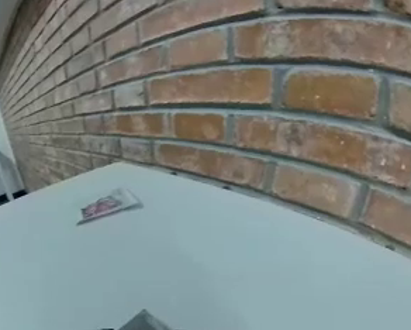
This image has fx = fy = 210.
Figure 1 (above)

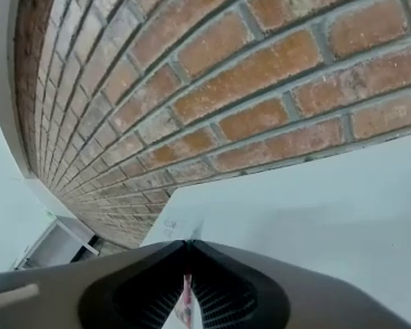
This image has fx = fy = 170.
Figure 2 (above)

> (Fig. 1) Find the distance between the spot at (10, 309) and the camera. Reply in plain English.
Depth: 10.2cm.
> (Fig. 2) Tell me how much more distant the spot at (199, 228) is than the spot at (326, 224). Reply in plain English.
The gap is 10.6cm.
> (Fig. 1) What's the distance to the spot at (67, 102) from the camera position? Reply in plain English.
Maybe 63.2cm.
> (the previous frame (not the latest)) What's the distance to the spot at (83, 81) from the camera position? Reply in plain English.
Depth: 53.7cm.
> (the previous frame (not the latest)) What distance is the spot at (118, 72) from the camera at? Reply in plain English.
44.2cm, roughly.
